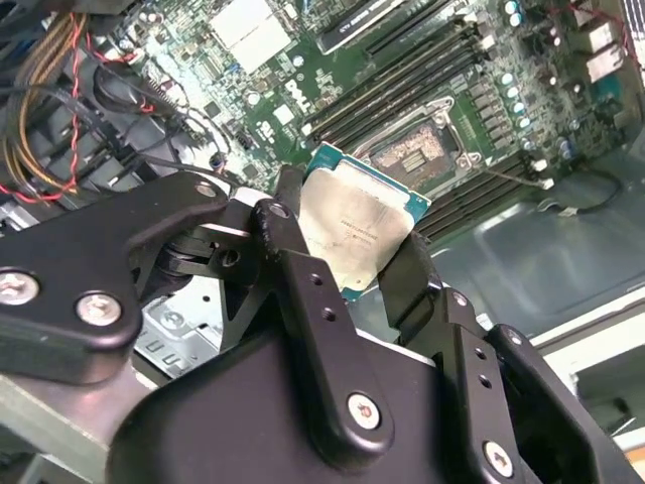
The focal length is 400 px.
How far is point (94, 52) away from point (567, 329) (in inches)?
14.00

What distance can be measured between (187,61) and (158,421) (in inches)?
12.07

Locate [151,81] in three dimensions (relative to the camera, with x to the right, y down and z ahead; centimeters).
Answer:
(-13.1, -12.3, 30.7)

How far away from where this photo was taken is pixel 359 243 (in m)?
0.14

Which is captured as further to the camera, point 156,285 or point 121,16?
point 121,16

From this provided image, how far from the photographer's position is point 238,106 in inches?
12.58

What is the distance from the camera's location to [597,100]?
0.32m

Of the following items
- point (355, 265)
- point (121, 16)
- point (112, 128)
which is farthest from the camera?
point (121, 16)

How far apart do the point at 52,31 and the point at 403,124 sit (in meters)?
0.24

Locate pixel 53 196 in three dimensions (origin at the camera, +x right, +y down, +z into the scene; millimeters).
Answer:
(-171, -28, 252)

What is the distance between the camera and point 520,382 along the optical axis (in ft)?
0.34

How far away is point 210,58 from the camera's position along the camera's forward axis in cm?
30.1

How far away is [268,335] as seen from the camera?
7.7 centimetres

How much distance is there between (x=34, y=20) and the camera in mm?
229

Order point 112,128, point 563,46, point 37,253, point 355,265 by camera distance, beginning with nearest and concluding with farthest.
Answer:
1. point 37,253
2. point 355,265
3. point 112,128
4. point 563,46

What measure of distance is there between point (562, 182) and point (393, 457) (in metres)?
0.37

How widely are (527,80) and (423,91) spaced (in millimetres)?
84

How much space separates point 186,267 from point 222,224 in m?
0.01

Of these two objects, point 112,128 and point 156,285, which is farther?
point 112,128

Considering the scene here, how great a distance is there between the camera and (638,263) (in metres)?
0.25

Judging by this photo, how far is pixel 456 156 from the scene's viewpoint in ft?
1.13

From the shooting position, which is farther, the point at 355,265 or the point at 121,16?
the point at 121,16

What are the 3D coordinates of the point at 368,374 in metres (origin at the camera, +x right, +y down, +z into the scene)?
(0.008, 0.023, 0.069)
